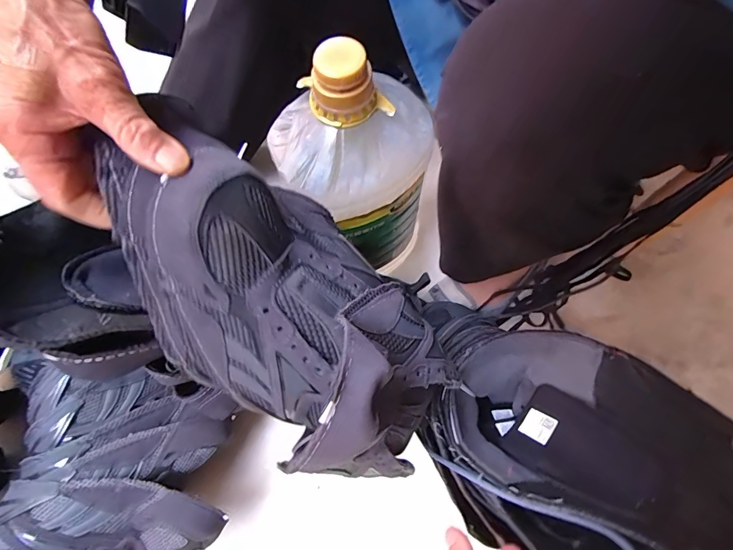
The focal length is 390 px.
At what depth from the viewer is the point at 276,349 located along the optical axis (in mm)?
250

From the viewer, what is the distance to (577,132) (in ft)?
0.631

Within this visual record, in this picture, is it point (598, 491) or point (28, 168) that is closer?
point (28, 168)

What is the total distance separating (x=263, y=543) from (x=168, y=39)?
1.840 ft

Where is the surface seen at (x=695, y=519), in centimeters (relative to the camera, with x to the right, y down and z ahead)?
(22.3, 16.5, 26.7)

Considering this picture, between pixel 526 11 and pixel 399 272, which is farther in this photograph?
pixel 399 272

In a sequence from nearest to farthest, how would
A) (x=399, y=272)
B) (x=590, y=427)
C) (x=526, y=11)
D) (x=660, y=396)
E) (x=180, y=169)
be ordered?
1. (x=526, y=11)
2. (x=180, y=169)
3. (x=660, y=396)
4. (x=590, y=427)
5. (x=399, y=272)

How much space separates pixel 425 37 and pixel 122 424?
0.507 m

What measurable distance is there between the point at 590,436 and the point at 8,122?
45.4 centimetres

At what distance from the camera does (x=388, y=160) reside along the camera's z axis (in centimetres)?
35.4

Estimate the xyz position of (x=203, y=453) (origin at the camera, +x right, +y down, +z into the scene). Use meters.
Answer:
(-0.183, 0.201, 0.443)

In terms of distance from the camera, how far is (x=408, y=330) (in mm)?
296

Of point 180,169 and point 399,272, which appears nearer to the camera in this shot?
point 180,169

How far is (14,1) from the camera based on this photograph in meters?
0.177

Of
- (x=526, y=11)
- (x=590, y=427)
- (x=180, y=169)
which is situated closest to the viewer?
(x=526, y=11)

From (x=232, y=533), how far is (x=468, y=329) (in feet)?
1.294

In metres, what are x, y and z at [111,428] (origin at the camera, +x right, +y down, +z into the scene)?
(-0.271, 0.163, 0.418)

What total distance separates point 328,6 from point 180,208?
33.5cm

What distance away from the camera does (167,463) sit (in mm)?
427

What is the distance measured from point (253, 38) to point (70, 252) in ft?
0.852

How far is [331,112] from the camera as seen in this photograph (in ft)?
1.059

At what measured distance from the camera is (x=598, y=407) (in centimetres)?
35.6

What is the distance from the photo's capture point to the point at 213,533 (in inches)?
16.65
